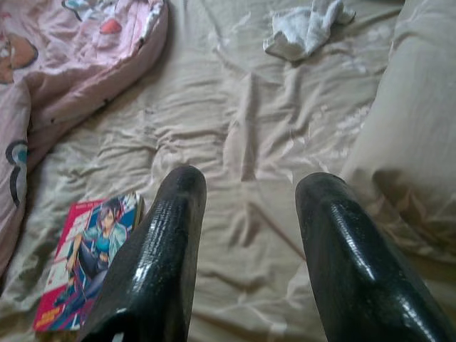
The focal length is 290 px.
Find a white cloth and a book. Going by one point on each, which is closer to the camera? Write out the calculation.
White cloth: pixel (301, 28), depth ≈ 61.4 cm
Book: pixel (98, 226), depth ≈ 50.0 cm
Comparison: 50.0 < 61.4
Answer: book
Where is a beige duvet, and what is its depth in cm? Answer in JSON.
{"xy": [260, 121], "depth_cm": 53.6}
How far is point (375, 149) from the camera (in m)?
0.35
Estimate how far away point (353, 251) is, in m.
0.06
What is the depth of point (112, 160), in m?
0.59
